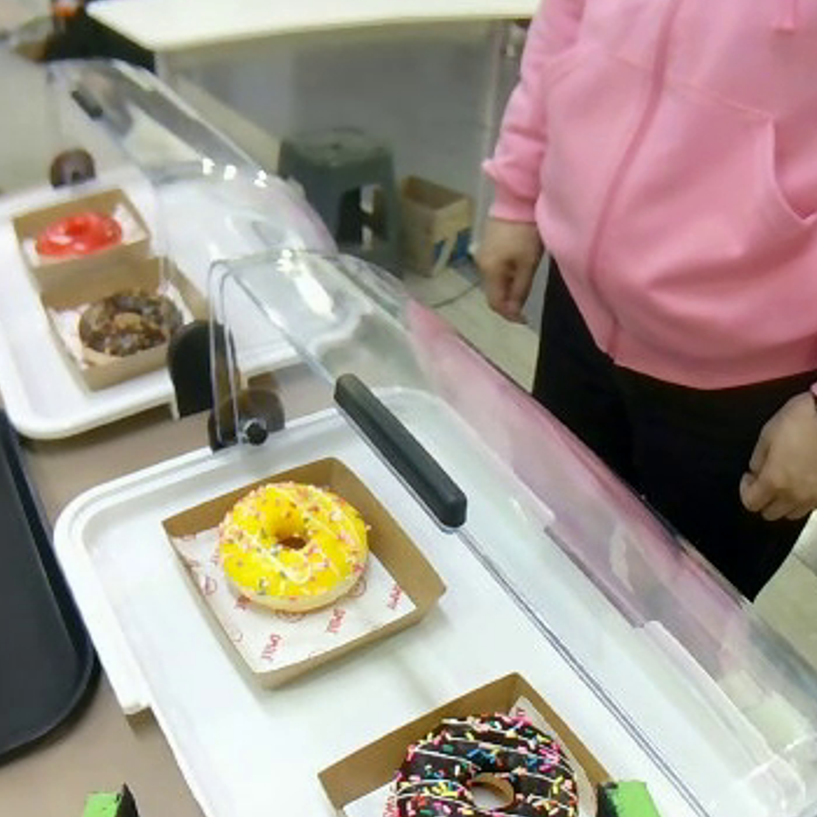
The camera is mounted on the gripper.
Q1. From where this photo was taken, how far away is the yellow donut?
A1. ~534 millimetres

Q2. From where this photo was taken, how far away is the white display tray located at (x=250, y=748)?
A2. ~455 millimetres

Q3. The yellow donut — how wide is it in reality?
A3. ~92 millimetres

